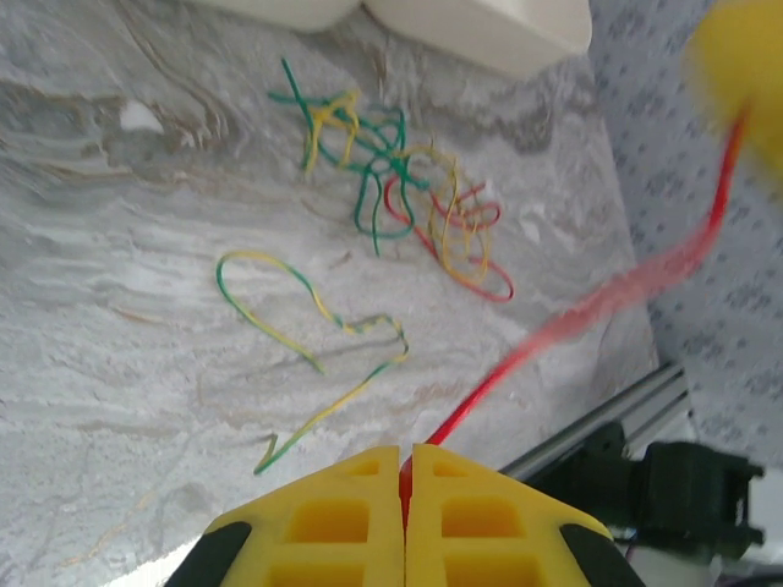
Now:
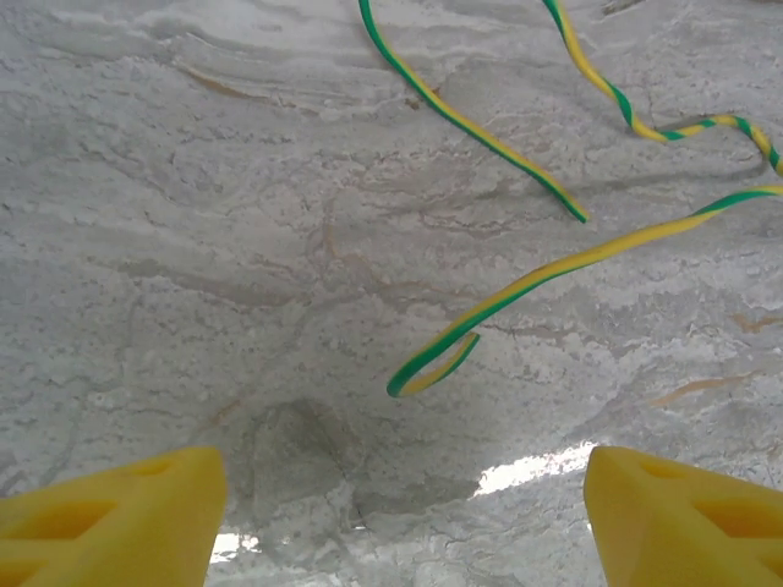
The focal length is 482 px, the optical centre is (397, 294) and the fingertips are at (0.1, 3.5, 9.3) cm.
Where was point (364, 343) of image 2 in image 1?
[220, 448]
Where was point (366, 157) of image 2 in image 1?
[217, 350]
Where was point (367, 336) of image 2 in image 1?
[221, 445]
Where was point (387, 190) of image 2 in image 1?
[229, 366]
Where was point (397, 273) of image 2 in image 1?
[235, 409]
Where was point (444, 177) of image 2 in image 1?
[257, 357]
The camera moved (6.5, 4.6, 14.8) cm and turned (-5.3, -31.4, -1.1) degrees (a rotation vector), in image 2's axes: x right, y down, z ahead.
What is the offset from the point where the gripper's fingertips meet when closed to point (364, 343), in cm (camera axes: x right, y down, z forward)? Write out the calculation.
Match in image 1: (220, 448)
Lens distortion: small
Corrected for the turn = (220, 448) rotated by (5.3, 31.4, 1.1) degrees = (491, 393)
Disparity in x = 491 - 364 = 127 px
Pixels from centre = 491 - 397 = 94 px
Depth = (focal length * move right - pixels from centre * move ahead) / disparity = (482 * 6.5 - 94 * 14.8) / 127 = (3133 - 1391.2) / 127 = 1741.8 / 127 = 13.7 cm
Right of the camera = (x - centre x) * depth / focal length = (364 - 397) * 13.7 / 482 = -0.9 cm
Down from the camera = (y - centre y) * depth / focal length = (343 - 294) * 13.7 / 482 = 1.4 cm
Offset = (right, down, depth) - fingertips = (-0.9, 1.4, 13.7) - (0.1, 3.5, 9.3) = (-1.0, -2.1, 4.4) cm
Between the fingers? no
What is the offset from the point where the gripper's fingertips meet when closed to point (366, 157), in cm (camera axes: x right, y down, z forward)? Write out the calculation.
Match in image 1: (217, 350)
Lens distortion: small
Corrected for the turn = (217, 350) rotated by (5.3, 31.4, 1.1) degrees = (490, 302)
Disparity in y = 302 - 157 = 145 px
Pixels from centre = 302 - 294 = 8 px
Depth = (focal length * move down - pixels from centre * move ahead) / disparity = (482 * 4.6 - 8 * 14.8) / 145 = (2217.2 - 118.4) / 145 = 2098.8 / 145 = 14.5 cm
Right of the camera = (x - centre x) * depth / focal length = (366 - 397) * 14.5 / 482 = -0.9 cm
Down from the camera = (y - centre y) * depth / focal length = (157 - 294) * 14.5 / 482 = -4.1 cm
Offset = (right, down, depth) - fingertips = (-0.9, -4.1, 14.5) - (0.1, 3.5, 9.3) = (-1.0, -7.6, 5.2) cm
Between the fingers? no
